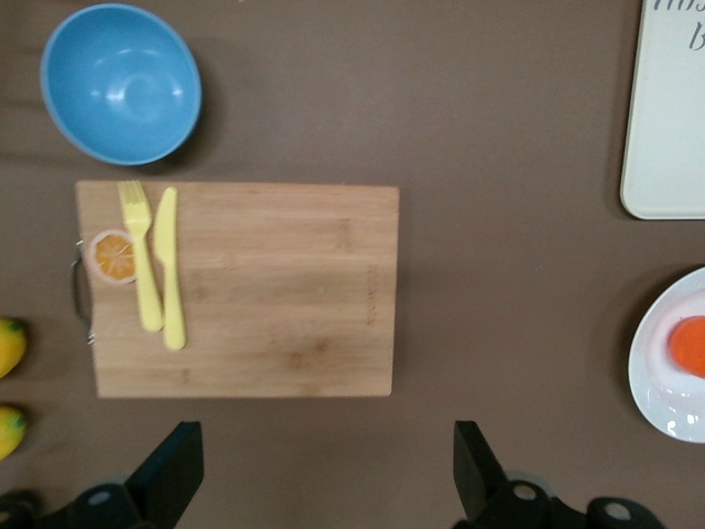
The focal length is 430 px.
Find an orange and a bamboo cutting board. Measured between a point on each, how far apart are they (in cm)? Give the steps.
Orange: at (111, 259), depth ≈ 44.2 cm
Bamboo cutting board: at (288, 265), depth ≈ 45.7 cm
Offset across the image ≈ 18.2 cm
Depth offset = 45.7 - 44.2 = 1.5 cm
Total distance = sqrt(offset across the image^2 + depth offset^2) = sqrt(18.2^2 + 1.5^2) = 18.3 cm
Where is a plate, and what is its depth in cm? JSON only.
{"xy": [669, 396], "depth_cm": 52.2}
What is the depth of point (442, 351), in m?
0.500
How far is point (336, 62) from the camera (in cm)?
43.4
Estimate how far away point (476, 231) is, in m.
0.477
